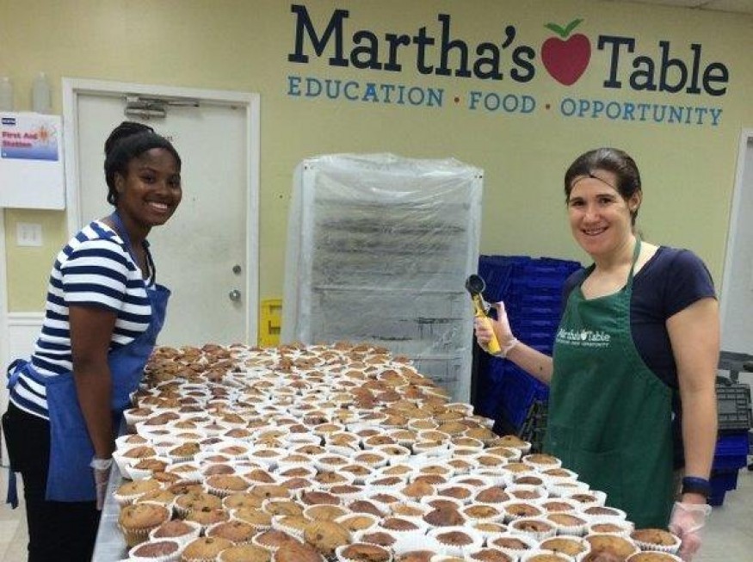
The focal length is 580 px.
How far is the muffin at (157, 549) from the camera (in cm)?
97.3
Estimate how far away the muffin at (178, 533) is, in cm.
102.1
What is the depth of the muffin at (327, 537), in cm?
101.3
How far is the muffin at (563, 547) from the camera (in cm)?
102.4
